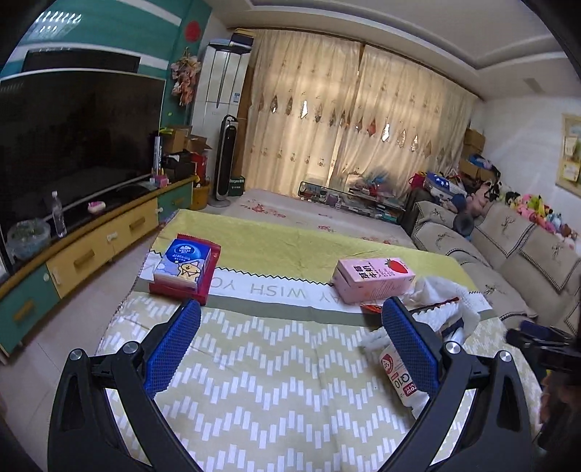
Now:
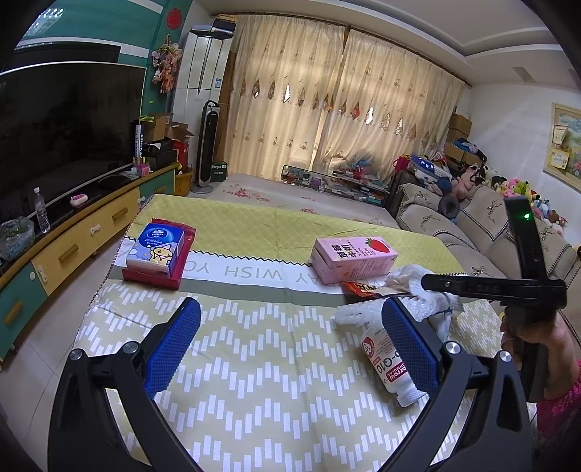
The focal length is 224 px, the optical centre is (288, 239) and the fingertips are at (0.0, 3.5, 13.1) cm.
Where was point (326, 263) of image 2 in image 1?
[348, 284]
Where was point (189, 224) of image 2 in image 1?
[214, 241]
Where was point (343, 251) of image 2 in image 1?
[364, 272]
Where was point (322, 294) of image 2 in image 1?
[344, 313]
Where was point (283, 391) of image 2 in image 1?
[306, 404]
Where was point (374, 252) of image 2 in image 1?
[393, 273]
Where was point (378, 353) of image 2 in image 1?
[397, 369]
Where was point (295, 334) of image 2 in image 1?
[319, 351]
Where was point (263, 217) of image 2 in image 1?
[285, 237]
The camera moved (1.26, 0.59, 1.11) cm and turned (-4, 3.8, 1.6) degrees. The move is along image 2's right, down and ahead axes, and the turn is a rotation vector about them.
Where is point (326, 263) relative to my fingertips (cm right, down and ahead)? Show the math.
In image 1: (348, 284)
Lens distortion: small
With the camera's turn undone = (348, 284) rotated by (4, -3.8, -1.6) degrees = (333, 266)
Disparity in x = 333 - 326 = 7 px, too small to triangulate
Estimated depth ≈ 26.7 cm
Right of the camera ≈ 4.7 cm
Down from the camera ≈ 2.9 cm
From the fingertips = (right, down, depth) - fingertips = (4.7, 2.9, 26.7) - (0.0, 3.5, 13.1) = (4.7, -0.6, 13.6) cm
Between the fingers? no
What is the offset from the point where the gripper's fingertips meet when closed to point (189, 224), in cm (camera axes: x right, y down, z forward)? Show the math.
In image 1: (214, 241)
Lens distortion: small
With the camera's turn undone = (214, 241) rotated by (4, -3.8, -1.6) degrees = (197, 228)
Disparity in x = 197 - 189 = 8 px, too small to triangulate
Estimated depth ≈ 30.4 cm
Right of the camera ≈ -14.5 cm
Down from the camera ≈ -2.1 cm
From the fingertips = (right, down, depth) - fingertips = (-14.5, -2.1, 30.4) - (0.0, 3.5, 13.1) = (-14.5, -5.6, 17.3) cm
Between the fingers? no
